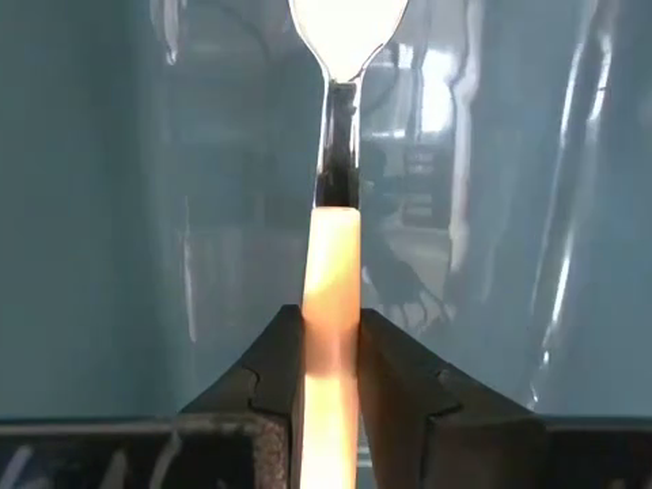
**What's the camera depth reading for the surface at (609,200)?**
approx. 155mm

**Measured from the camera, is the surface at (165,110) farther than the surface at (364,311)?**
yes

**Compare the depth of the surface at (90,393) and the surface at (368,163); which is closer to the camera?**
the surface at (90,393)

